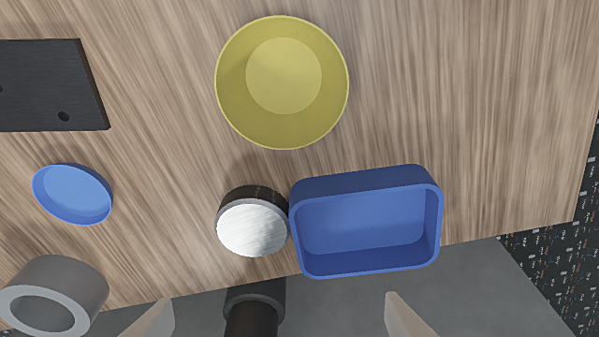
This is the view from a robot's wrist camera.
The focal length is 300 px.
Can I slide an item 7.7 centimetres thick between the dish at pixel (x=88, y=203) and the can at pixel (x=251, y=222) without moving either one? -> Yes.
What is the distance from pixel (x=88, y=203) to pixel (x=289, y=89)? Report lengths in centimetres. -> 27.1 centimetres.
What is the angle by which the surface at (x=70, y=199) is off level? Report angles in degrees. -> 0 deg.
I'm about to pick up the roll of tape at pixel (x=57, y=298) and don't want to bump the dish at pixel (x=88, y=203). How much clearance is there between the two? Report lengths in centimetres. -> 7.7 centimetres.
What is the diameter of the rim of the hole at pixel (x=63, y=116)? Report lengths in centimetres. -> 1.0 centimetres.
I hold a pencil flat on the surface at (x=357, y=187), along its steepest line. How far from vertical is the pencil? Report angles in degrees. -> 2 deg.
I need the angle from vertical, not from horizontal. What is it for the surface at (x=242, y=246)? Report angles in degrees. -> 90 deg.
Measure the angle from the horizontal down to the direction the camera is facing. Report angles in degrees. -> 60 deg.
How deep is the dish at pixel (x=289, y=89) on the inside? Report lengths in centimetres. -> 3.8 centimetres.
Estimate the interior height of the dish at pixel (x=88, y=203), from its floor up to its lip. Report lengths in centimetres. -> 1.0 centimetres.
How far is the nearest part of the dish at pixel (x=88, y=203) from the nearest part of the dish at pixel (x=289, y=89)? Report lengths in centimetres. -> 17.6 centimetres.
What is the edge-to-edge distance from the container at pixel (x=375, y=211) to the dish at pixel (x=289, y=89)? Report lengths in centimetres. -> 6.0 centimetres.
